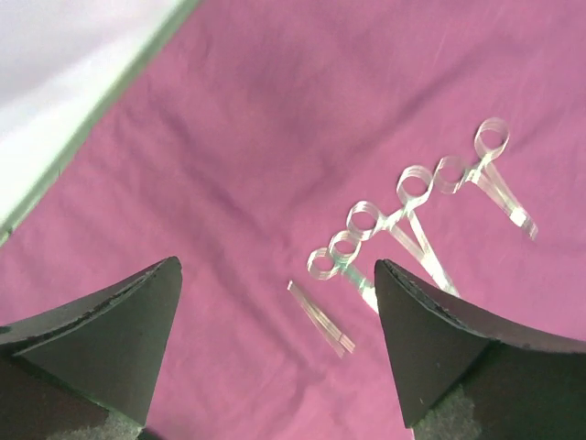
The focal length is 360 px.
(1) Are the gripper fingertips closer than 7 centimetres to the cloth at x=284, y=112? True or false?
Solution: False.
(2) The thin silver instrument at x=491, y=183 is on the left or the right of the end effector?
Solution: Right for the thin silver instrument at x=491, y=183.
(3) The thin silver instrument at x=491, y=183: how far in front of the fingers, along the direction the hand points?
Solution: Still 13.9 centimetres.
